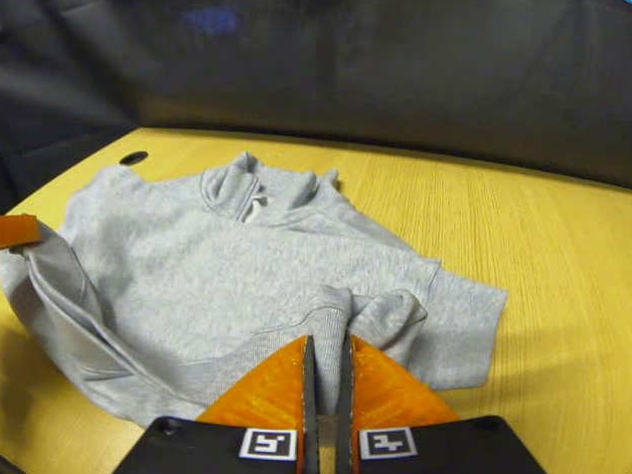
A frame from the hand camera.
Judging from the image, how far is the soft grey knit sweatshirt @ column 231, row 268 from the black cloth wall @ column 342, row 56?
344 millimeters
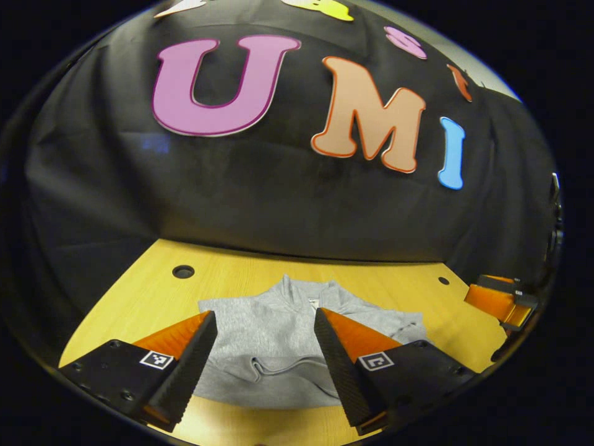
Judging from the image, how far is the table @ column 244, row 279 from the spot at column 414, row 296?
501 millimeters
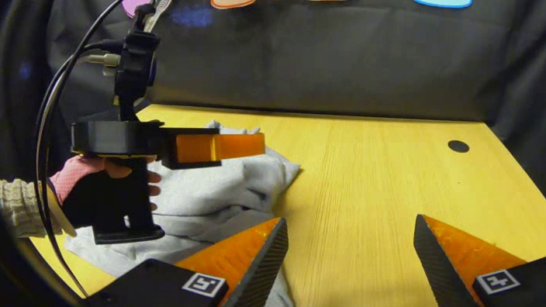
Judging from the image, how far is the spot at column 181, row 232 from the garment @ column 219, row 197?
97 millimeters
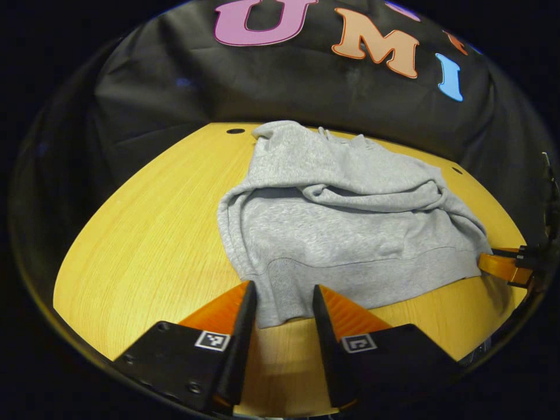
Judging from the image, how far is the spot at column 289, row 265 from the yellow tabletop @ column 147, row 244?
158 millimeters
